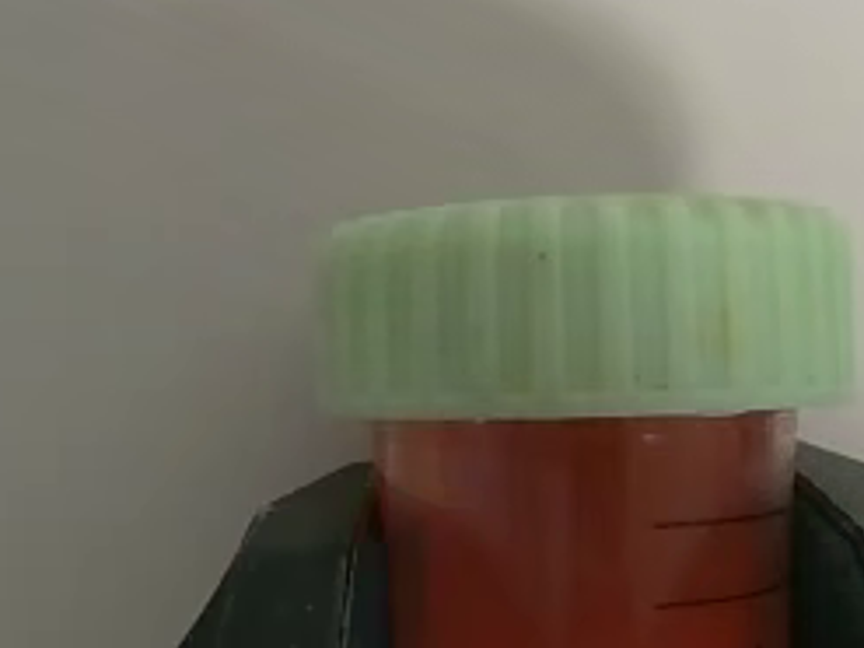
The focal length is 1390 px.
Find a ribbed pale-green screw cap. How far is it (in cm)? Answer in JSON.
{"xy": [610, 302], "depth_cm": 7.7}
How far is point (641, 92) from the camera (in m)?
0.101
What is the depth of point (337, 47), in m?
0.099
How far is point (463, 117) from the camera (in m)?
0.100
